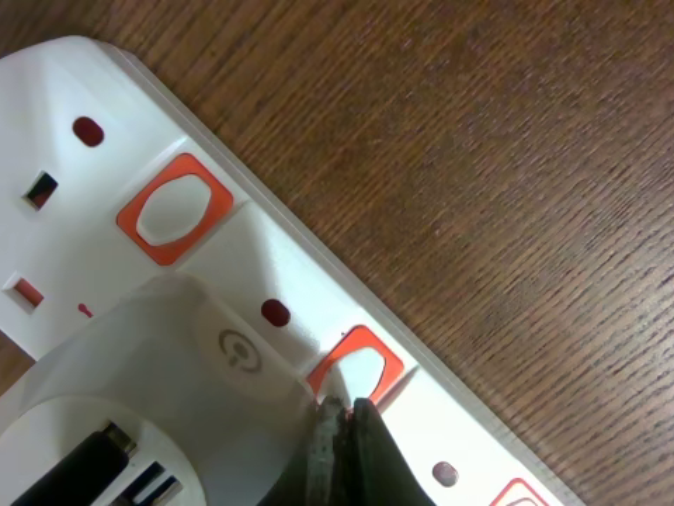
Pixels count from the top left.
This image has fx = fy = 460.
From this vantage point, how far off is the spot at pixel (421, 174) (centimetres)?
Around 11.8 cm

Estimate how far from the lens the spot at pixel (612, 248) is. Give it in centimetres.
Around 11.6 cm

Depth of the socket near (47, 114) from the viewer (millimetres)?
Around 101 mm

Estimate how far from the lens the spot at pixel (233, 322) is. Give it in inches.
Around 3.7 in

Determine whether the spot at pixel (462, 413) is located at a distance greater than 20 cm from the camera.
No

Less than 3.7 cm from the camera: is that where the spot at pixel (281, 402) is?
No

